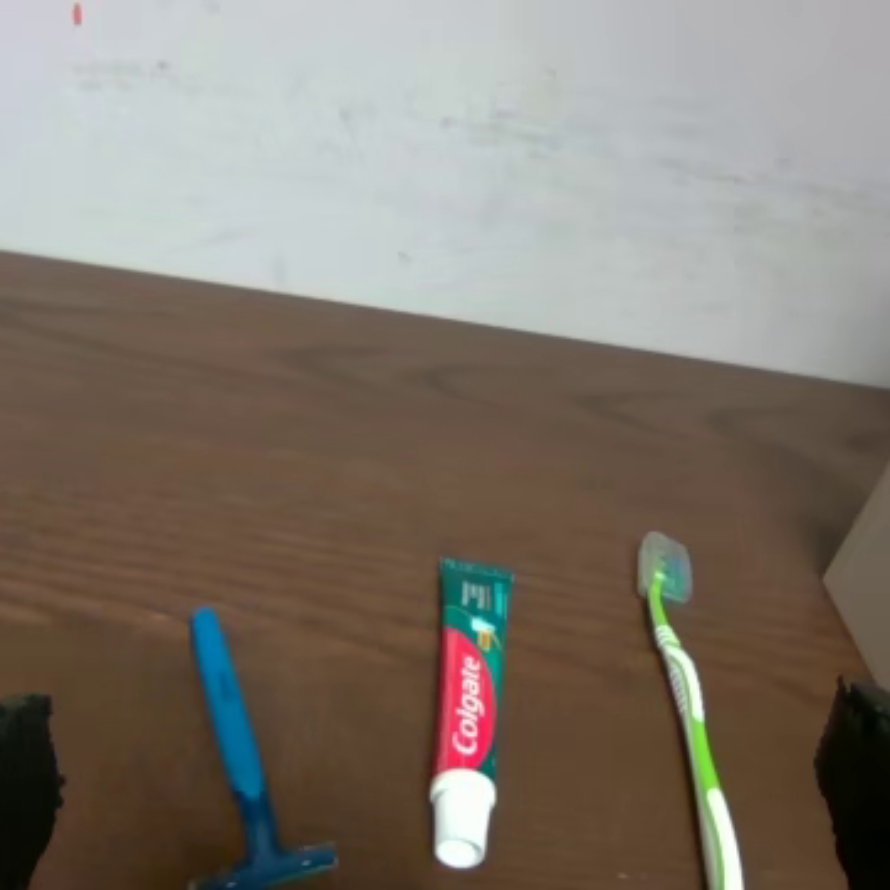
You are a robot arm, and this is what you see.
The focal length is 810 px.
- forward gap from the fingertips along the gripper's axis to the red-and-teal toothpaste tube located at (475, 584): 222 mm
- the red-and-teal toothpaste tube located at (475, 584) left-right relation to gripper: right
- EE-frame delta to the toothbrush handle located at (710, 829): 98 mm to the right, 165 mm down, 117 mm forward
